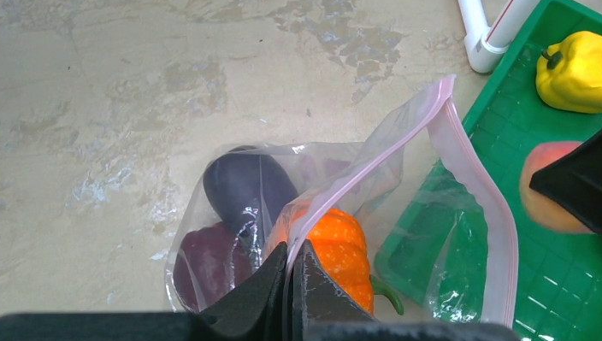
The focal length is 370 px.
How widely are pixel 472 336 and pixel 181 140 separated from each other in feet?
1.402

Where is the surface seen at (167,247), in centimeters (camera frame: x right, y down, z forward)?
(-14.0, 8.1, 38.8)

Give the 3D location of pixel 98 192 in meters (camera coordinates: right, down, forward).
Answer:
(-0.223, 0.025, 0.411)

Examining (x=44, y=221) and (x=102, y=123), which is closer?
(x=44, y=221)

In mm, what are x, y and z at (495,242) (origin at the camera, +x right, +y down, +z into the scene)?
(98, 36, 179)

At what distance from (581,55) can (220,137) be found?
39.1cm

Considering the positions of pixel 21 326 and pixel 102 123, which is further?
pixel 102 123

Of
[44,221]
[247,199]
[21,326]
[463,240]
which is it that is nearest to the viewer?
[21,326]

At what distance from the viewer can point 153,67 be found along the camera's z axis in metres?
0.461

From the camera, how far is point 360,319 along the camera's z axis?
0.069m

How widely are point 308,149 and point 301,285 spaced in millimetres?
327

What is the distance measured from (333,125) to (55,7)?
15.76 inches

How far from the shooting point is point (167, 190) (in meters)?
0.409

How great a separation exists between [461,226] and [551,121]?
173mm

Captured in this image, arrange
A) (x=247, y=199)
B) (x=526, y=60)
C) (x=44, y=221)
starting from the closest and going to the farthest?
(x=247, y=199)
(x=44, y=221)
(x=526, y=60)

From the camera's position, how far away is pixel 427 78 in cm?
44.0

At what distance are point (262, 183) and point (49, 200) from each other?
0.850 ft

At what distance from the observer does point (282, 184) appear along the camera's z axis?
334 millimetres

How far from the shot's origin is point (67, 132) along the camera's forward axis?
17.20 inches

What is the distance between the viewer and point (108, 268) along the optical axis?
15.11 inches

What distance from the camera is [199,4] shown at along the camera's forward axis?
48.9cm

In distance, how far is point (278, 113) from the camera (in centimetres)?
43.4

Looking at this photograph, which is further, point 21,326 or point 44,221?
point 44,221
